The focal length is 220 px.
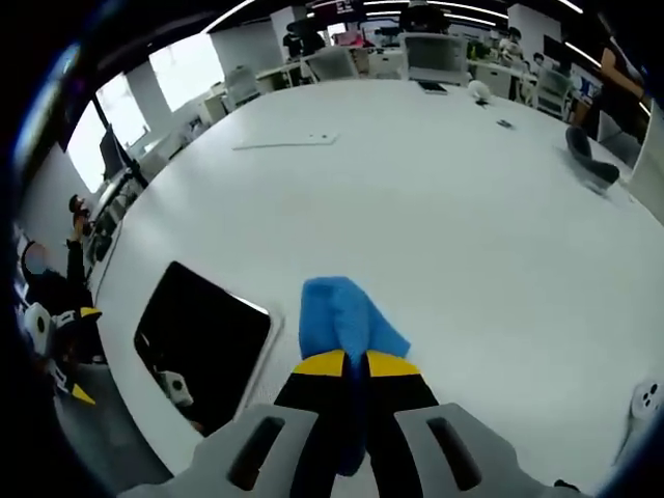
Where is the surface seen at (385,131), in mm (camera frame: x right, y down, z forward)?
(78, -235, 368)

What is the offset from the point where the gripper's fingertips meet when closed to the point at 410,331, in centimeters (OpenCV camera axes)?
(4.3, 0.9, 4.2)

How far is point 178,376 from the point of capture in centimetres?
16.3

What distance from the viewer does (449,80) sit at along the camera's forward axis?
1.043 meters

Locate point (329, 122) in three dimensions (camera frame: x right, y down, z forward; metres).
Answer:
(-0.035, -0.297, 0.434)

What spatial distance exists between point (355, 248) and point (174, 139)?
18.032 ft

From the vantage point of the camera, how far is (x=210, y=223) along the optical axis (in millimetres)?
300

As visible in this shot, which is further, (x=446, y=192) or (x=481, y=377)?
(x=446, y=192)

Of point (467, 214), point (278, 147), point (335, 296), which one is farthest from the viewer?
point (278, 147)

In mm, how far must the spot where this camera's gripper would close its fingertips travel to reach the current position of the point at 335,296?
35

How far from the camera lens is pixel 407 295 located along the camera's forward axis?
0.188m

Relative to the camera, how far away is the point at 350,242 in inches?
9.11

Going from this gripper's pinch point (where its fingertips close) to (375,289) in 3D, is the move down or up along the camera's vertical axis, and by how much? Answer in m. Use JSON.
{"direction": "up", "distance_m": 0.023}

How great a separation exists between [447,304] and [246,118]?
83.8 centimetres

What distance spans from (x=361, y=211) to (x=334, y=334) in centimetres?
16.9

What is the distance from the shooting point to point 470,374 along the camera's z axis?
0.138 m

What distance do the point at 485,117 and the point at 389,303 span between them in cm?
53.2

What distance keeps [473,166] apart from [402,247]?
199mm

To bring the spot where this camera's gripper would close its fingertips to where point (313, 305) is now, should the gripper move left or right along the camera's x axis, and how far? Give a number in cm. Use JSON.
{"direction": "left", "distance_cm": 3.0}

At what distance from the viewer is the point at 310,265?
224mm

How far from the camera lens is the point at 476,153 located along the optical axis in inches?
11.66

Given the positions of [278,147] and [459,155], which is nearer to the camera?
[459,155]

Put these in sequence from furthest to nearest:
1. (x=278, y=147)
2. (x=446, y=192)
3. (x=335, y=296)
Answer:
(x=278, y=147), (x=446, y=192), (x=335, y=296)

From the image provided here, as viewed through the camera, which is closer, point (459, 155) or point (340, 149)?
point (459, 155)

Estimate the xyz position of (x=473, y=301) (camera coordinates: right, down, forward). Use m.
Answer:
(0.117, 0.043, 0.172)

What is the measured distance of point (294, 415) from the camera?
54mm

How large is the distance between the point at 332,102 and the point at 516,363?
704 millimetres
